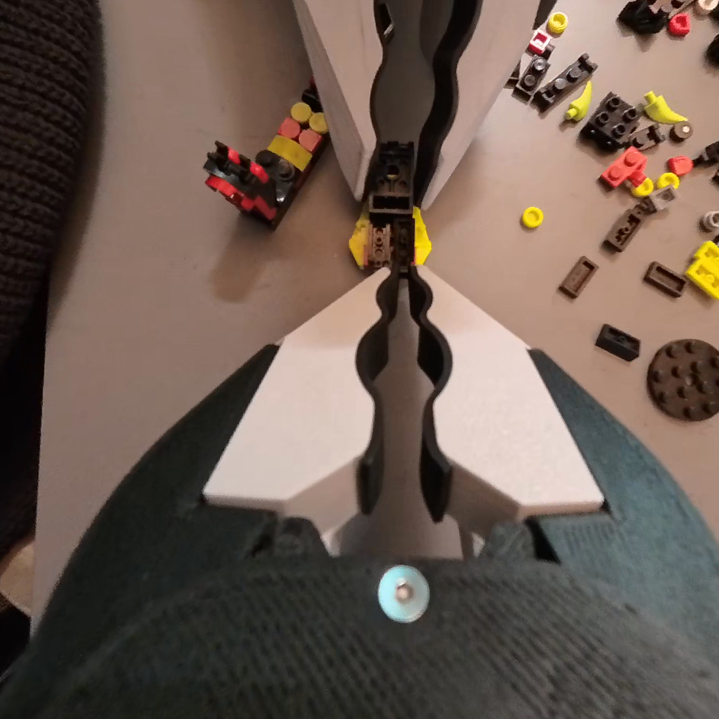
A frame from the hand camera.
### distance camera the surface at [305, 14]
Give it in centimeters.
Approx. 9.9 centimeters.

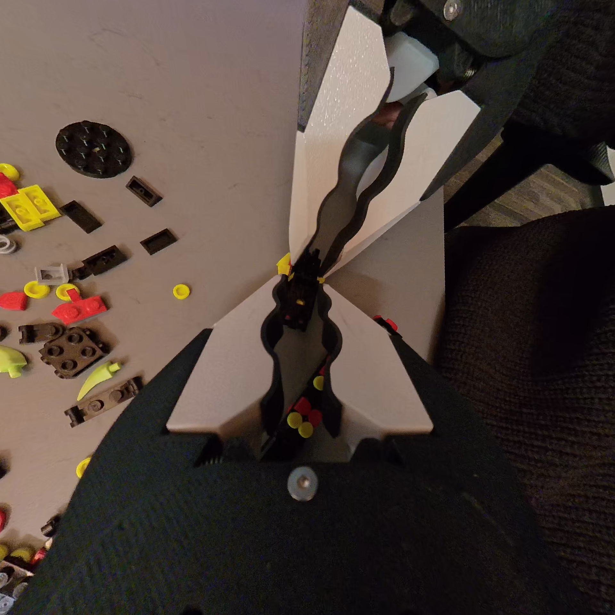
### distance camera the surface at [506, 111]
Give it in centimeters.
Approx. 10.9 centimeters.

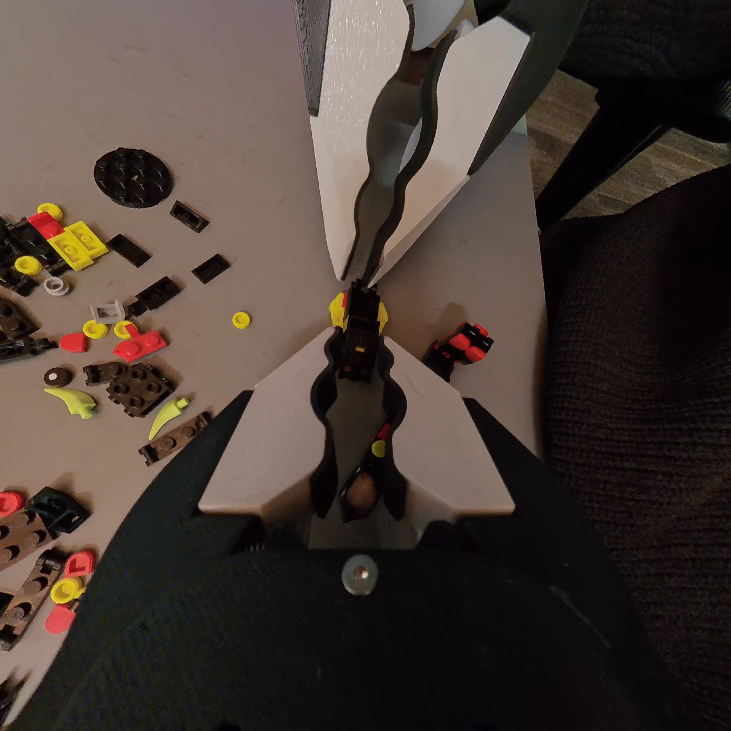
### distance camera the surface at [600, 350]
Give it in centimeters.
Approx. 16.9 centimeters.

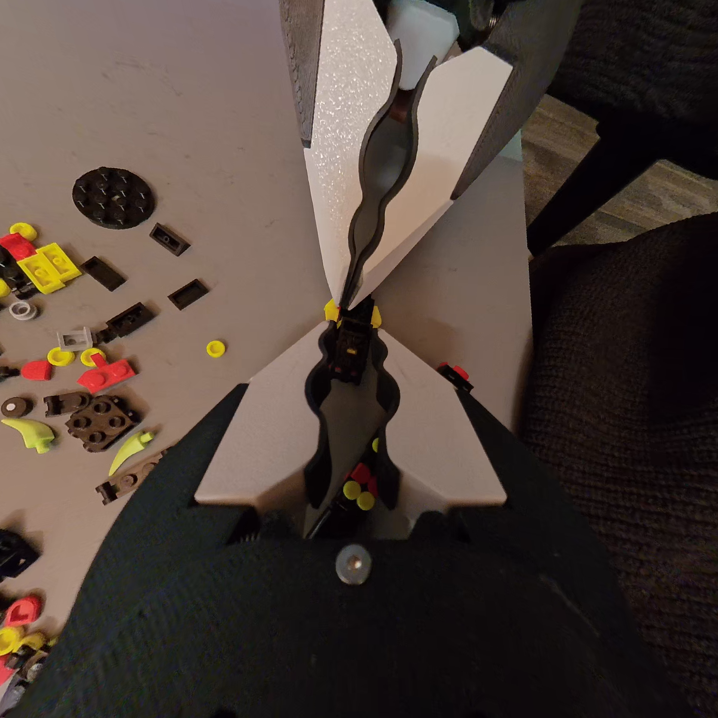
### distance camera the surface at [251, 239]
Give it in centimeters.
Approx. 16.3 centimeters.

